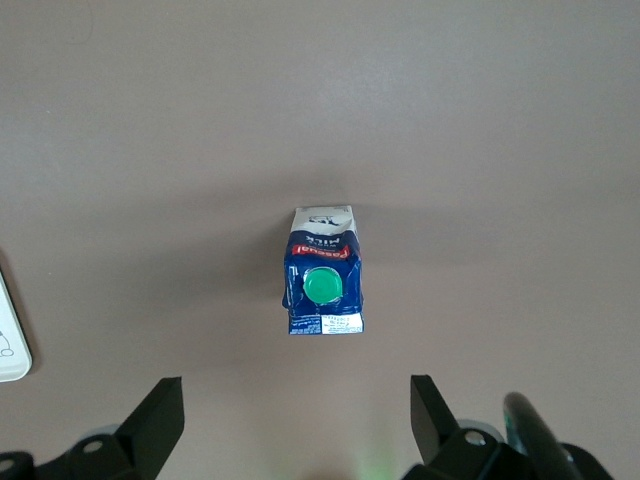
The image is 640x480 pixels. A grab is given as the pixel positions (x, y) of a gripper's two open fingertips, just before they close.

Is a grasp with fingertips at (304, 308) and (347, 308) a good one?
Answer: No

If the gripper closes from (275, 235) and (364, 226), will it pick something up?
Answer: No

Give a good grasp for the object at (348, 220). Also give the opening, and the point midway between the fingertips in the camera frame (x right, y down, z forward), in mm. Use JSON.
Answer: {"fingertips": [[275, 283], [370, 282]], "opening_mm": 90, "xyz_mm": [1, 39, 365]}

